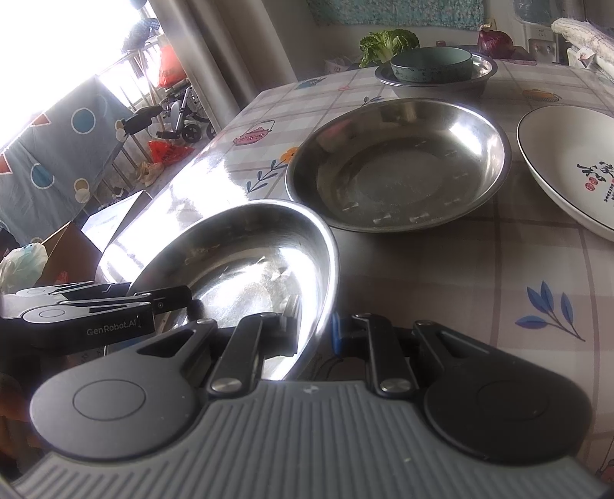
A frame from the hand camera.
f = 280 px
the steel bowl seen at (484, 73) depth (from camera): 27.7 centimeters
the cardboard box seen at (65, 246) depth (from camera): 46.3 centimeters
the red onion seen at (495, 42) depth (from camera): 44.3 centimeters
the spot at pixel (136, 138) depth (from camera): 200.2 centimeters
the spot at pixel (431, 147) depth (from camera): 26.1 centimeters
